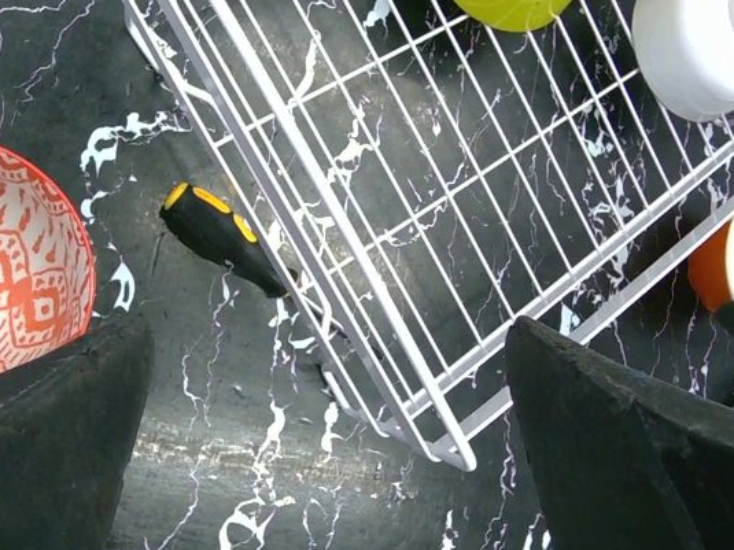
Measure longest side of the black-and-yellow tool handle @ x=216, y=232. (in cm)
8.4cm.
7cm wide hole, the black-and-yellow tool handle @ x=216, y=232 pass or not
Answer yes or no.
Yes.
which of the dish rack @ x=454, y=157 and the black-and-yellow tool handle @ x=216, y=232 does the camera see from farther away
The dish rack.
